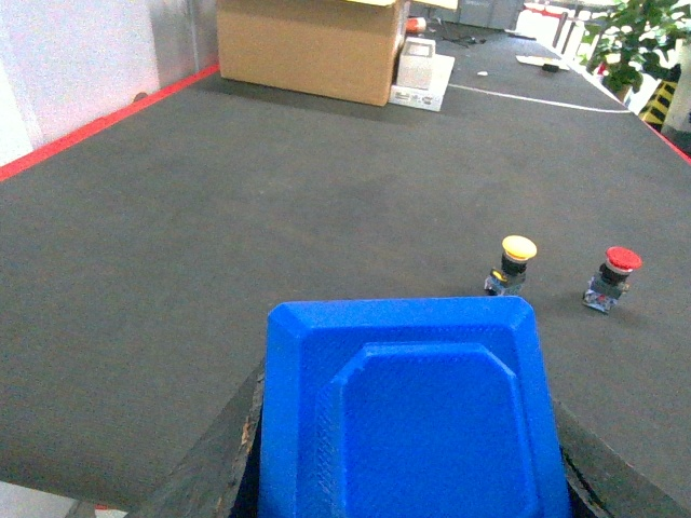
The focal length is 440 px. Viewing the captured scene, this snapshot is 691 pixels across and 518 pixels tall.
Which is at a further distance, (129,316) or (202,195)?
(202,195)

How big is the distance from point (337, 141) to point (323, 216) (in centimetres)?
31.9

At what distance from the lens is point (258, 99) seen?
1.103 metres

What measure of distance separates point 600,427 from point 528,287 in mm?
209

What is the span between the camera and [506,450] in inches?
2.61

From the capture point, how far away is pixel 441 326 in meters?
0.069

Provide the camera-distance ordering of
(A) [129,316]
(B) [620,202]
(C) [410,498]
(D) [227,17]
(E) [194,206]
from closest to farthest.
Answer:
(C) [410,498]
(A) [129,316]
(E) [194,206]
(B) [620,202]
(D) [227,17]

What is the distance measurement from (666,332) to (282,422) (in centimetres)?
62.0

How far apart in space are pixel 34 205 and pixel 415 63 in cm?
92.7

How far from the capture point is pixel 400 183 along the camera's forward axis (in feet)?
2.654

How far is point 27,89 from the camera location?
74.0 centimetres

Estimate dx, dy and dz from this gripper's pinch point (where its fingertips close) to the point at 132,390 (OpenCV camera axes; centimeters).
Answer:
(-21.5, 8.9, 30.2)

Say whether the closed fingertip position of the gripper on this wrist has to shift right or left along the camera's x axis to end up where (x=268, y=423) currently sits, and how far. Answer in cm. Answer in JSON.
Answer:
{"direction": "left", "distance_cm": 2.2}

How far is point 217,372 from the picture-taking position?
0.426 meters

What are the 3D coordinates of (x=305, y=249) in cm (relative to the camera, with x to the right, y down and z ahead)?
(-7.0, -2.7, 60.7)

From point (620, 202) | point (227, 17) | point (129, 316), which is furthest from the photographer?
point (227, 17)

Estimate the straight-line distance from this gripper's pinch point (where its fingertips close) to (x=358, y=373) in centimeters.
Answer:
3.6

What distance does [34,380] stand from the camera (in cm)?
40.1

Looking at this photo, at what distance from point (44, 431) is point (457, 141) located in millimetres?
933

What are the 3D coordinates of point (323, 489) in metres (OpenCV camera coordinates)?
(-0.005, 0.032, 0.064)

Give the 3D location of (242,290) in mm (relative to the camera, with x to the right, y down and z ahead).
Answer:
(-136, 26, 526)

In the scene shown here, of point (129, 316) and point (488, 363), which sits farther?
point (129, 316)

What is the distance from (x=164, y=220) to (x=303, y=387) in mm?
630

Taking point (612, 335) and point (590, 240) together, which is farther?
point (590, 240)

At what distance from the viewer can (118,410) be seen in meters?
0.385

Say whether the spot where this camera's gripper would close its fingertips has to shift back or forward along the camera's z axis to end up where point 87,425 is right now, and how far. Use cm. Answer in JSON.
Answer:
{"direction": "forward", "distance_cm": 27.3}

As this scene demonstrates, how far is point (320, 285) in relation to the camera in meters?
0.548
